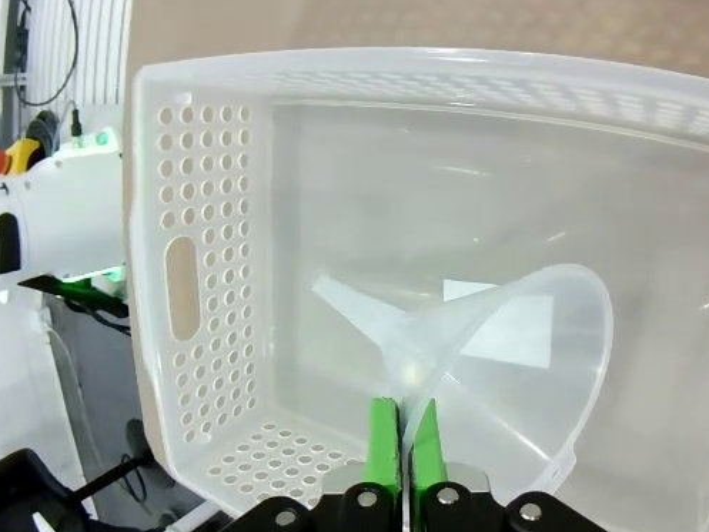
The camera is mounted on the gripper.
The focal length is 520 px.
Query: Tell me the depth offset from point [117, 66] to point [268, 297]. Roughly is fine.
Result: -251 millimeters
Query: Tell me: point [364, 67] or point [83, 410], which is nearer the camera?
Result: Point [364, 67]
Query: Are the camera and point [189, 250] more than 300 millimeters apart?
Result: No
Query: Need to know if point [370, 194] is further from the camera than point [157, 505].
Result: No
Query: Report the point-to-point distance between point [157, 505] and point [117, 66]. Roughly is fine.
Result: 2268 millimeters
